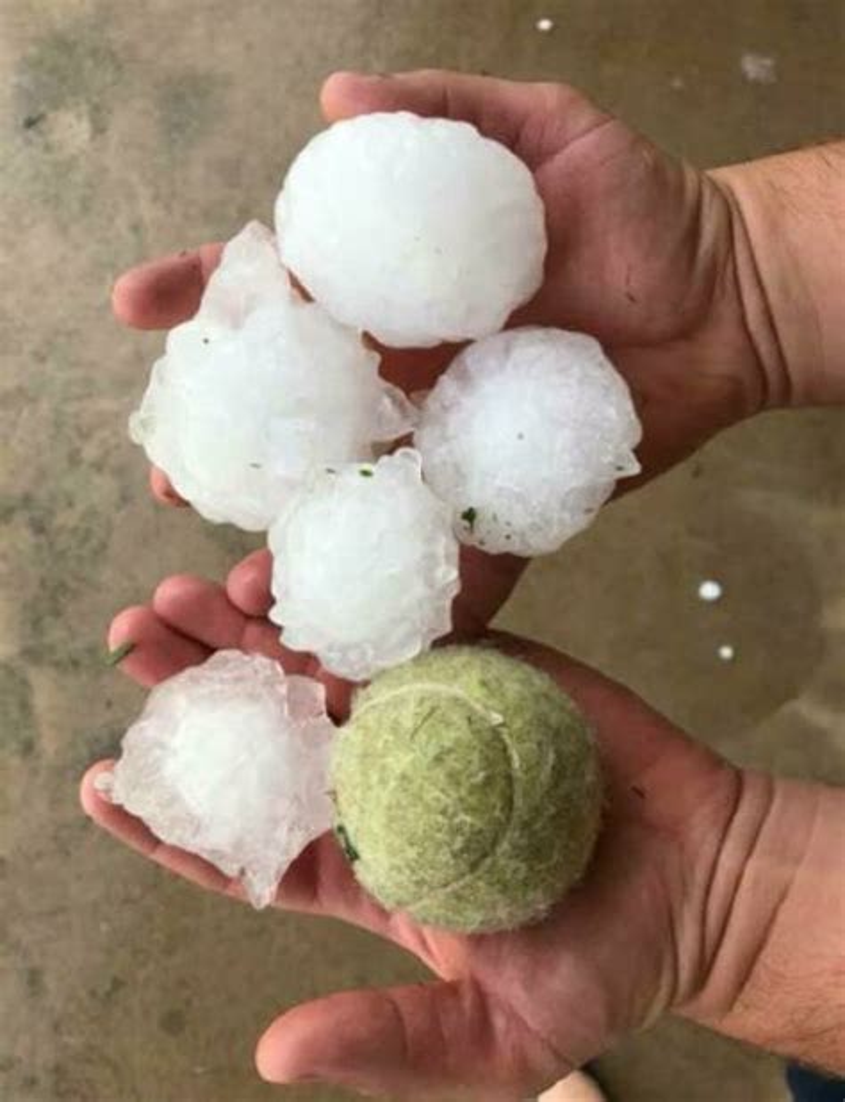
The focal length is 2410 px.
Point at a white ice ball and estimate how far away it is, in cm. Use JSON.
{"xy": [262, 391], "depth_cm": 60.2}
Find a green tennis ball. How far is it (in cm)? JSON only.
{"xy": [466, 790], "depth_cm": 54.8}
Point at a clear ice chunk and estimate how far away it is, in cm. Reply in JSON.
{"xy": [230, 767], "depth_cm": 60.6}
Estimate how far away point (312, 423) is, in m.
0.61
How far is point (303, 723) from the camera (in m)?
0.62
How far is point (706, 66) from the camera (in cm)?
85.2
